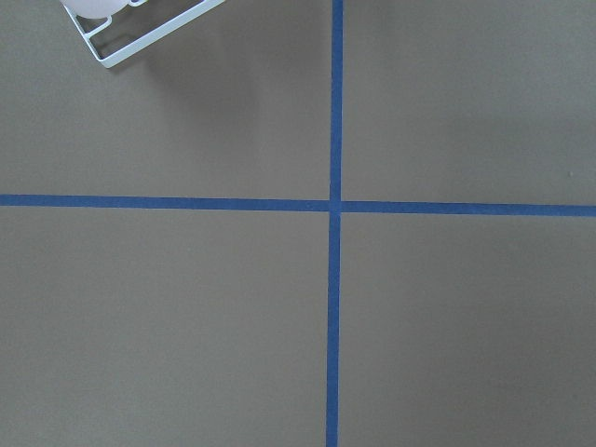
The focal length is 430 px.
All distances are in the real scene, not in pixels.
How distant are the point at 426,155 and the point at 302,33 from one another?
15.5 centimetres

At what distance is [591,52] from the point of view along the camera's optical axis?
38.5 centimetres

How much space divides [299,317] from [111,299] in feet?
0.534

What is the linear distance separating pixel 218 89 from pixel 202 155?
0.195ft

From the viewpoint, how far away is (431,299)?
0.374 m

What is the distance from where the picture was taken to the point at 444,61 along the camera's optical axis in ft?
1.260

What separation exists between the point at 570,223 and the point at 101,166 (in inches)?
16.25

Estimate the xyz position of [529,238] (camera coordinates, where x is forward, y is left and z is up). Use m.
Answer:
(0.377, -0.201, -0.011)

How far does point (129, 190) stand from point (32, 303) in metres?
0.128

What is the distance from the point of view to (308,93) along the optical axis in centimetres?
38.2

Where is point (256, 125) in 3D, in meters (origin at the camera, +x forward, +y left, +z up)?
(0.380, 0.037, 0.088)

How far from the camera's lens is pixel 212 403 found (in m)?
0.369

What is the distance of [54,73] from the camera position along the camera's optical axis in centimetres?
38.2

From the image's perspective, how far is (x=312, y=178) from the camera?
0.378 meters

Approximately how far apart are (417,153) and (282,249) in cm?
14.5

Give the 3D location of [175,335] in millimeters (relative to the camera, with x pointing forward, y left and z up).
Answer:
(372, 105, -94)

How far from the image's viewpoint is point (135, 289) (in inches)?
14.71

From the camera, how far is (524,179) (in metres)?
0.379
